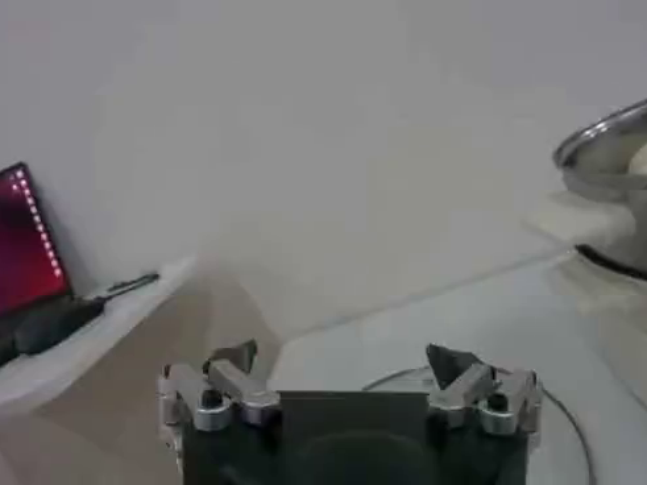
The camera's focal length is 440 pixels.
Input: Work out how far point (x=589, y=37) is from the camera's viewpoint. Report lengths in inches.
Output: In this image, the depth of point (x=589, y=37) is roughly 22.6 in.
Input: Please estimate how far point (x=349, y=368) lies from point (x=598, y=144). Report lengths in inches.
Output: The 3D distance between point (x=349, y=368) and point (x=598, y=144) comes to 16.2 in.
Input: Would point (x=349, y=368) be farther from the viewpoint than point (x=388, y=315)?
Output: nope
